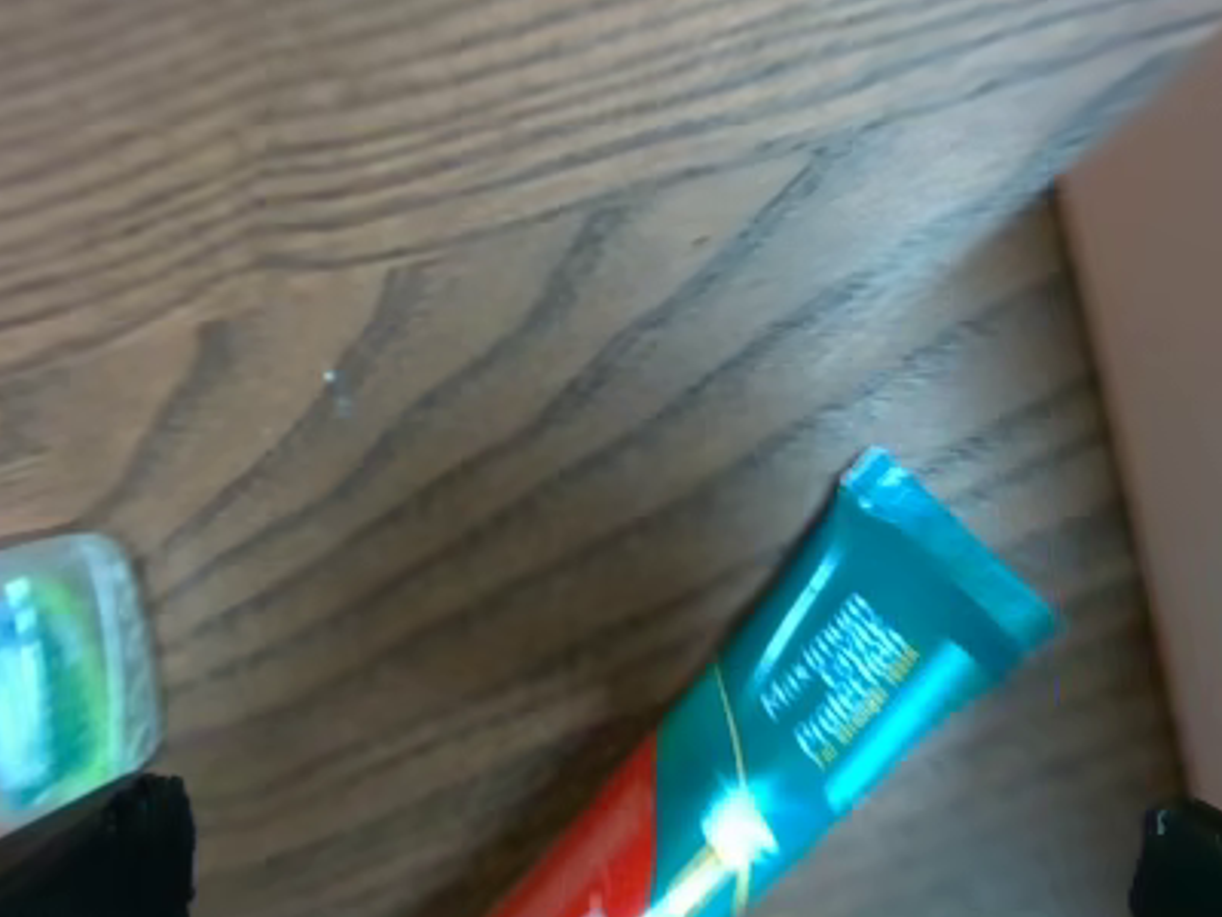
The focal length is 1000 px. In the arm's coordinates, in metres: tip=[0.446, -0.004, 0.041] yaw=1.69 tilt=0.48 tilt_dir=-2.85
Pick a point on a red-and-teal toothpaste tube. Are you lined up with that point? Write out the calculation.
Red-and-teal toothpaste tube: at (756, 780)
Spot straight below the gripper: (677, 735)
Error right in the image ≈ 0.011 m
Error up in the image ≈ -0.005 m
Image right, in the arm's axes = (cos(yaw), sin(yaw)) = (cos(1.69), sin(1.69)) = (-0.119, 0.993)
Image up, in the arm's axes = (-sin(yaw), cos(yaw)) = (-0.993, -0.119)
Move = error right × image right + error up × image up = 0.011 × (-0.119, 0.993) + (-0.005) × (-0.993, -0.119) = (0.004, 0.012) m
New position = tip + move = (0.446, -0.004) + (0.004, 0.012) = (0.450, 0.008) m
Length of the move = √(0.004² + 0.012²) = 0.013 m
Lined up (within 0.02 m)? 0.013 < 0.02, so yes
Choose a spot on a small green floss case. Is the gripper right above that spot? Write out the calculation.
Small green floss case: at (41, 673)
Spot straight below the gripper: (677, 735)
Error right in the image ≈ -0.087 m
Error up in the image ≈ 0.006 m
Image right, in the arm's axes = (cos(yaw), sin(yaw)) = (cos(1.69), sin(1.69)) = (-0.119, 0.993)
Image up, in the arm's axes = (-sin(yaw), cos(yaw)) = (-0.993, -0.119)
Move = error right × image right + error up × image up = -0.087 × (-0.119, 0.993) + 0.006 × (-0.993, -0.119) = (0.004, -0.087) m
New position = tip + move = (0.446, -0.004) + (0.004, -0.087) = (0.450, -0.091) m
Length of the move = √(0.004² + (-0.087)²) = 0.087 m
Lined up (within 0.02 m)? 0.087 ≥ 0.02, so no
